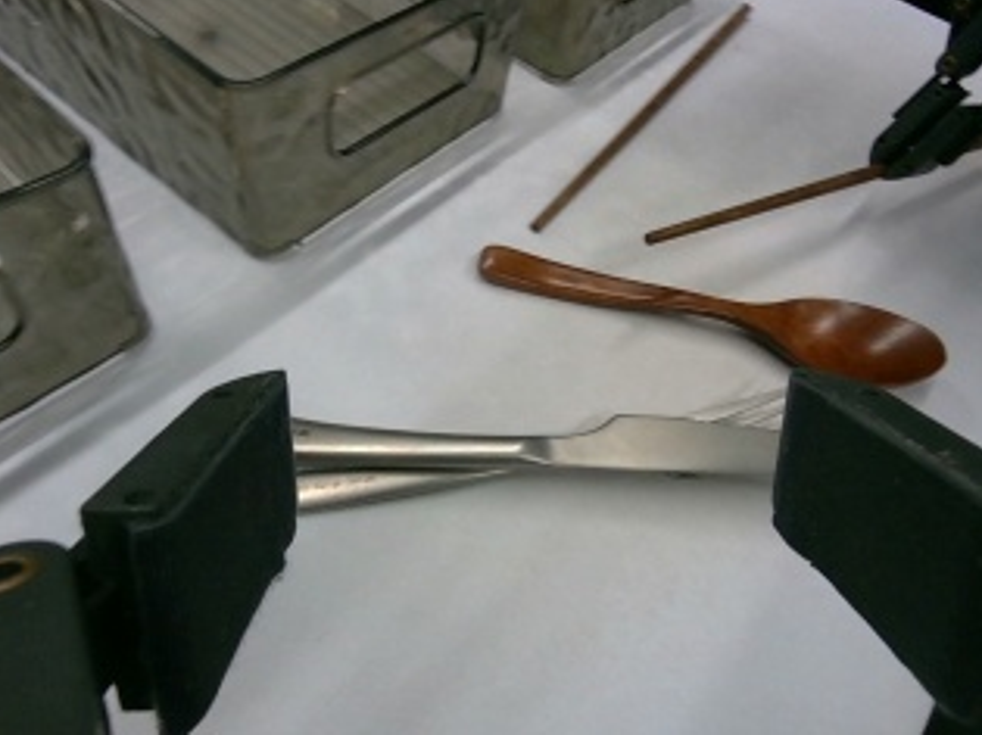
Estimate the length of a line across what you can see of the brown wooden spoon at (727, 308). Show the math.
True span ≈ 17.9 cm
Edges: (489, 249), (942, 362)
Apparent span = sqrt((942 - 489)^2 + (362 - 249)^2) = 467 px
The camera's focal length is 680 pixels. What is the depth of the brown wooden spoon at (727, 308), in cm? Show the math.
Distance from the camera = focal length * true span / apparent span = 680 * 17.9 / 467 = 26.1 cm
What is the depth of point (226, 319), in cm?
24.0
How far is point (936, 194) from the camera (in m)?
0.346
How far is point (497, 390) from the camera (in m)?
0.241
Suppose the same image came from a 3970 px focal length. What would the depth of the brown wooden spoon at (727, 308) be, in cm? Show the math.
Distance from the camera = focal length * true span / apparent span = 3970 * 17.9 / 467 = 152.2 cm
